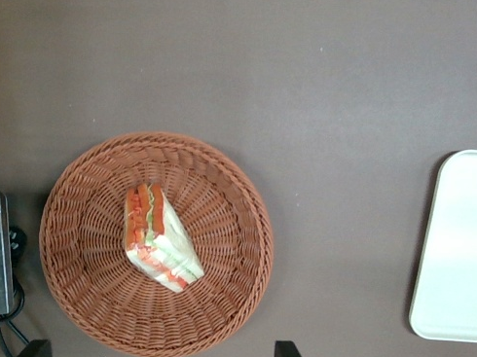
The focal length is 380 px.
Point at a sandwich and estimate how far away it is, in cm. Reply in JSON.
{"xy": [161, 238], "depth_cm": 39.0}
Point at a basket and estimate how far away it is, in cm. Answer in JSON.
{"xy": [79, 277], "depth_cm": 51.6}
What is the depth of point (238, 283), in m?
0.50
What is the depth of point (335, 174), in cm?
49.8
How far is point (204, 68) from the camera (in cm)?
47.5
